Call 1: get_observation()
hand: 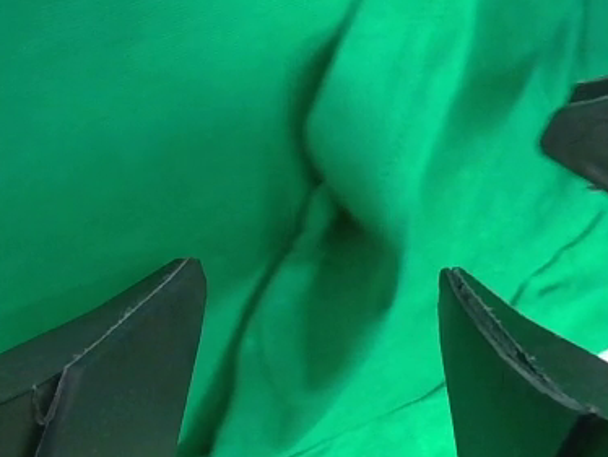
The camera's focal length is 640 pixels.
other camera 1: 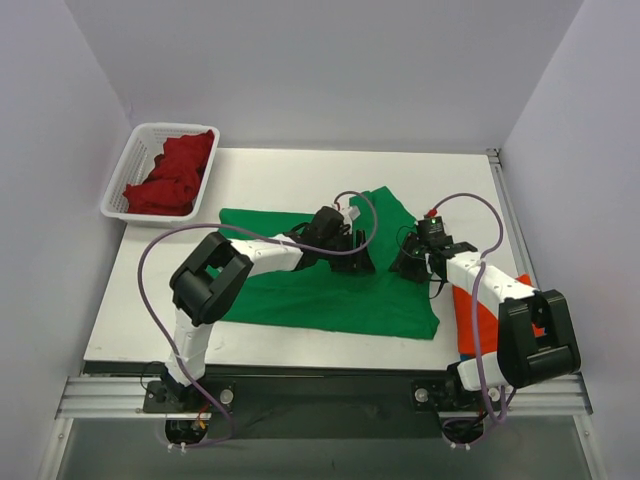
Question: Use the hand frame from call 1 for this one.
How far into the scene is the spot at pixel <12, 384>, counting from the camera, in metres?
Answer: It's 0.081 m away.

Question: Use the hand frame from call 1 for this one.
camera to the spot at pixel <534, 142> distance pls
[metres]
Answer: Around 0.229 m.

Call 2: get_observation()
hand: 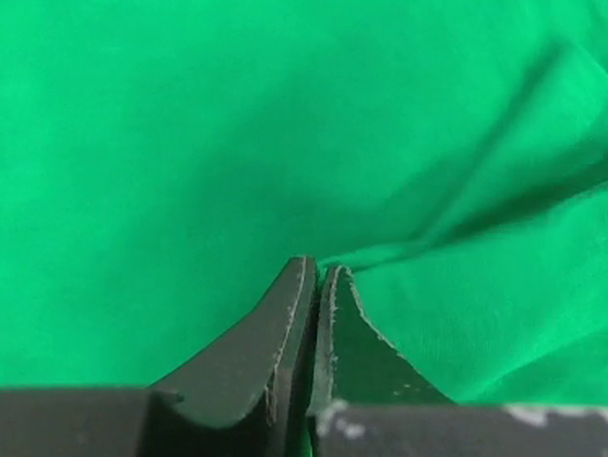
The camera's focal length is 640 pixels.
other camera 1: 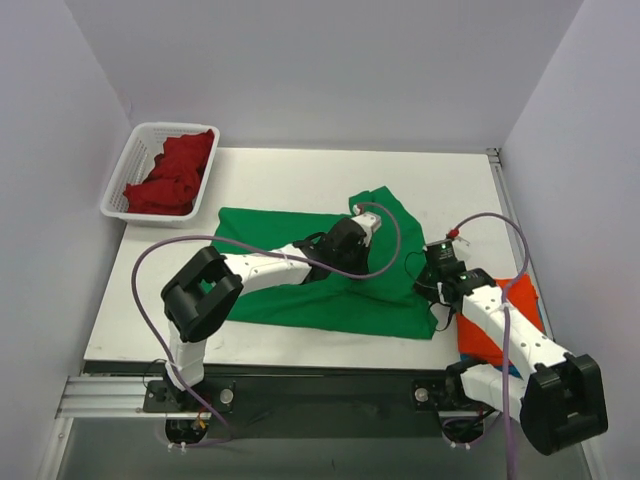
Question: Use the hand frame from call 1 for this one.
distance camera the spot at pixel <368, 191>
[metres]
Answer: The depth is 0.173 m.

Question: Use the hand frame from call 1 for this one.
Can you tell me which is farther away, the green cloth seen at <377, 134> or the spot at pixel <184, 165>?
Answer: It would be the green cloth seen at <377, 134>.

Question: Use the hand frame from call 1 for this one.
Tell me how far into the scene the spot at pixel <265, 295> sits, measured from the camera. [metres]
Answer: 0.174 m or so.

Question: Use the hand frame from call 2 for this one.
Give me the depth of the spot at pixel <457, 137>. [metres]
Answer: Depth: 0.199 m.

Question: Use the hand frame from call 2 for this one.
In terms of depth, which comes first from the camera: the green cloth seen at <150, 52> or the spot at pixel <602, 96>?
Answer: Pretty sure it's the green cloth seen at <150, 52>.

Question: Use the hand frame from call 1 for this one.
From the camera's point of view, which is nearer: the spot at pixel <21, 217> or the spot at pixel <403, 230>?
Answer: I'd say the spot at pixel <21, 217>.

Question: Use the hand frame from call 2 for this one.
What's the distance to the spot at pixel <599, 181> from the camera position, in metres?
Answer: Roughly 0.208 m from the viewpoint.

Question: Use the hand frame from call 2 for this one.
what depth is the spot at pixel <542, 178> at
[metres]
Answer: The depth is 0.204 m.

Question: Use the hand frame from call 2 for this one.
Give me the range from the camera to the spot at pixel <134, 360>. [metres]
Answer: Looks like 0.187 m.

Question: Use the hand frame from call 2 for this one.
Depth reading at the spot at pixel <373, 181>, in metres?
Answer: Around 0.195 m.

